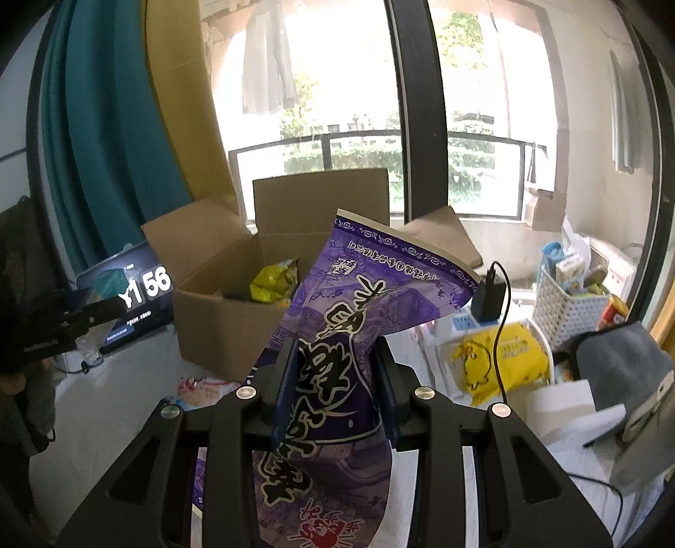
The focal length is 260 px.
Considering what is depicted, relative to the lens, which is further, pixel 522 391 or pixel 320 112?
pixel 320 112

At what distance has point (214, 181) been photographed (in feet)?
1.44

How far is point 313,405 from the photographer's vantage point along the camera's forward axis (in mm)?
93

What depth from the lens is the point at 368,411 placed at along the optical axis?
8.9 cm

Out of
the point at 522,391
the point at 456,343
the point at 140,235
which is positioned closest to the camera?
the point at 522,391

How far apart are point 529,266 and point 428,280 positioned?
2182 mm

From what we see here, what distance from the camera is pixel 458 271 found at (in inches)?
4.83

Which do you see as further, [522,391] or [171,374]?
[171,374]

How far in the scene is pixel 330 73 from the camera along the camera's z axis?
4.663 ft

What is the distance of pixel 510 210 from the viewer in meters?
1.69

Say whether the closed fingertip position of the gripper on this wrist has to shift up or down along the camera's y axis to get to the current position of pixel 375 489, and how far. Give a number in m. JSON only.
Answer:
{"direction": "down", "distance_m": 0.053}

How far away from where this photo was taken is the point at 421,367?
1.077 ft

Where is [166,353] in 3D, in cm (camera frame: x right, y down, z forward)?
(-29.5, 13.8, 37.6)

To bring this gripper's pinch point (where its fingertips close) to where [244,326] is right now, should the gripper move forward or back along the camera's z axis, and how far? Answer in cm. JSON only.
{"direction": "forward", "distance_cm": 14.7}

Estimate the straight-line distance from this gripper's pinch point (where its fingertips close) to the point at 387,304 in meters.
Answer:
0.04

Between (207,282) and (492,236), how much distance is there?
1.97 meters

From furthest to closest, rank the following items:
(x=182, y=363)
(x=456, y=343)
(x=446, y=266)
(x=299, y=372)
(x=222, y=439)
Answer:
(x=182, y=363)
(x=456, y=343)
(x=446, y=266)
(x=299, y=372)
(x=222, y=439)

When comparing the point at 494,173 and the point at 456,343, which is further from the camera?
the point at 494,173

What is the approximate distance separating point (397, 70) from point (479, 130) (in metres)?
1.73

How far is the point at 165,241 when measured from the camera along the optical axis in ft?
1.09

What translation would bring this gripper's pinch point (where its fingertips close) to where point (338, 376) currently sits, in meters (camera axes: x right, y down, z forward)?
(0.001, 0.002, -0.035)

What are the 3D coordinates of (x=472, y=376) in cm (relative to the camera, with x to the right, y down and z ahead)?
(14.9, 10.8, 23.7)

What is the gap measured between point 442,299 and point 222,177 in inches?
18.41

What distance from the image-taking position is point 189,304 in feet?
0.99

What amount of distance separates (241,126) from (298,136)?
474 mm

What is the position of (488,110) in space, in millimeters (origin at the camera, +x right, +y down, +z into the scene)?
(1190, -1277, 1442)

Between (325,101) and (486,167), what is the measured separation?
1284 mm
